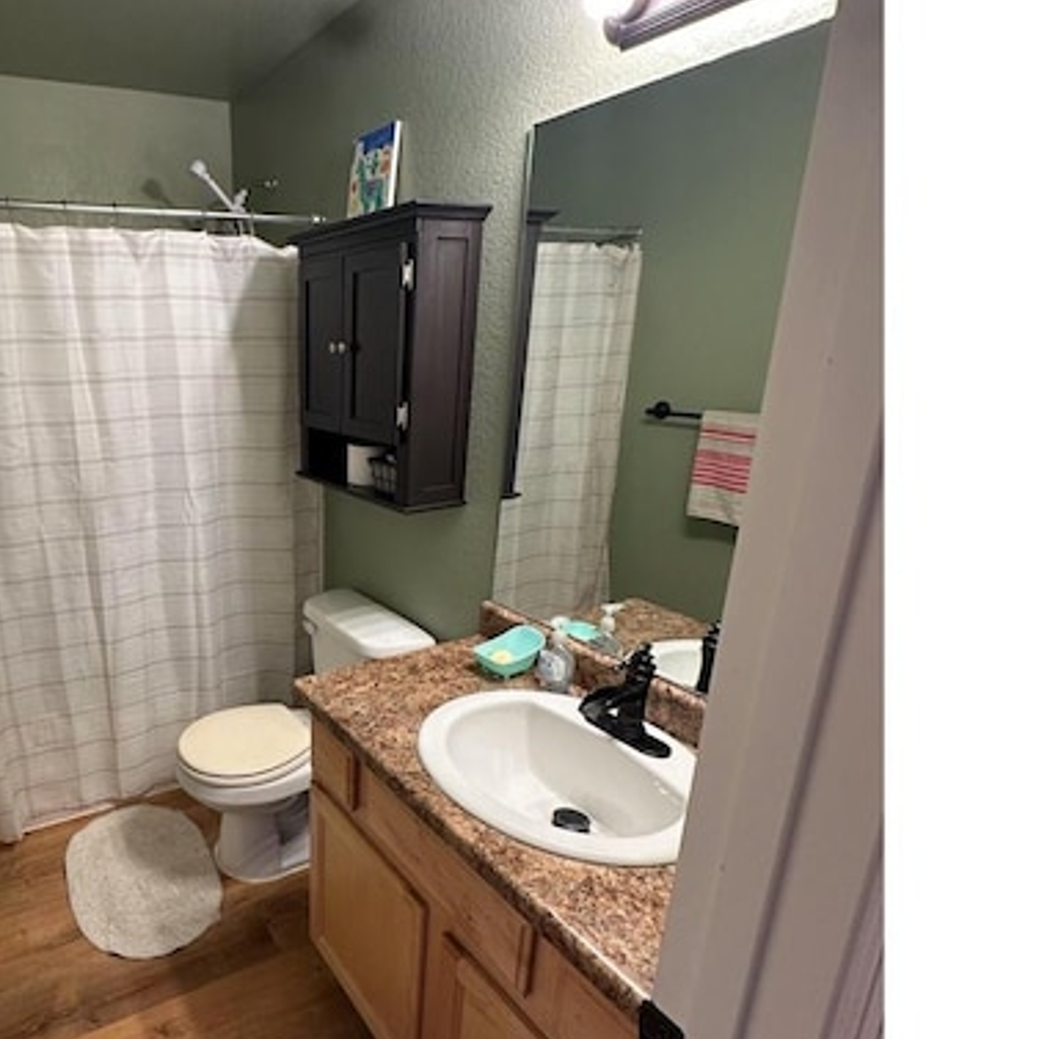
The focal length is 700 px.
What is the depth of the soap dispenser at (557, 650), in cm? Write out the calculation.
Edge pixels: (563, 616), (551, 692)
True size ≈ 15.5 cm
Apparent size = √((563 − 551)² + (692 − 616)²) = 77 px
Depth = focal length × true size ÷ apparent size = 700 × 15.5 ÷ 77 = 140.9 cm
